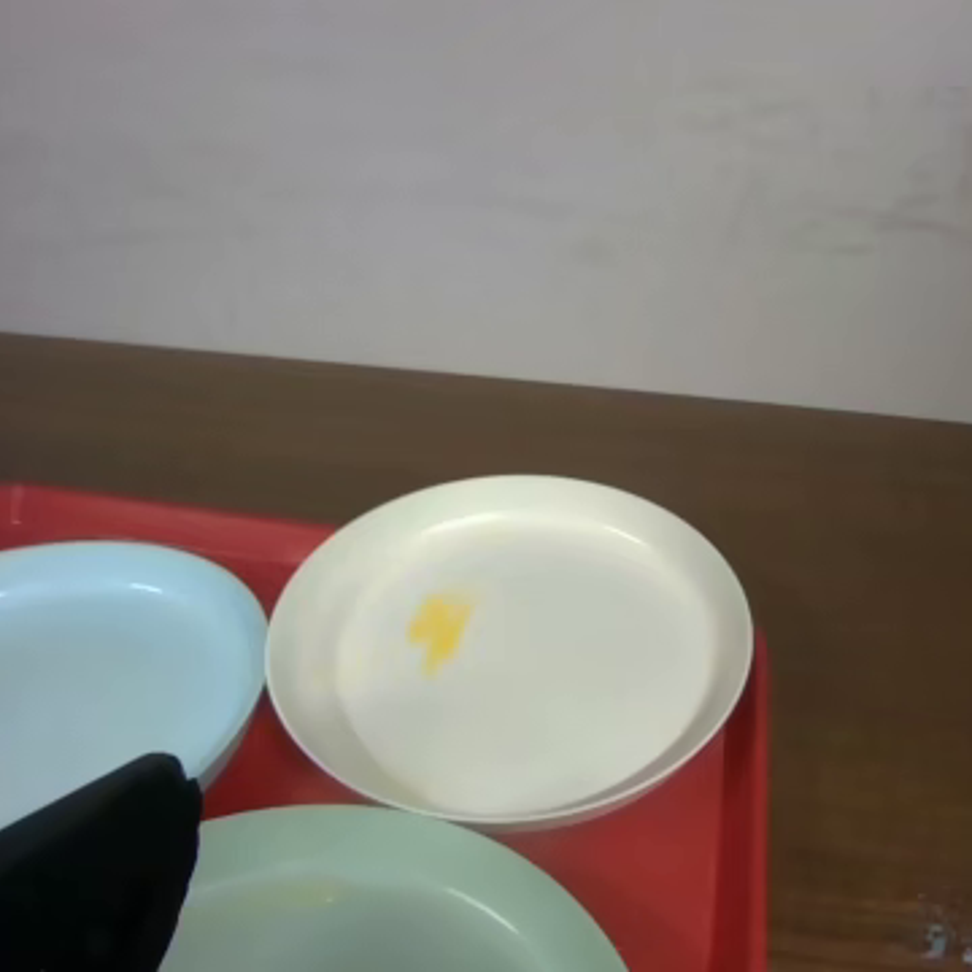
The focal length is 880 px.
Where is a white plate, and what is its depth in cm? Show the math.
Location: (511, 635)
Edge pixels: (268, 650), (751, 650)
Size in pixels = 751 - 268 = 483 px
True size: about 18.3 cm
Distance from the camera = focal length * true size / size in pixels = 880 * 18.3 / 483 = 33.3 cm
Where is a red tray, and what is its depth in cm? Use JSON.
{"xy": [660, 865], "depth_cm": 27.9}
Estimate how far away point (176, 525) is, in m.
0.42
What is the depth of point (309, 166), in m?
0.58
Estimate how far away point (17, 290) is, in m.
0.65
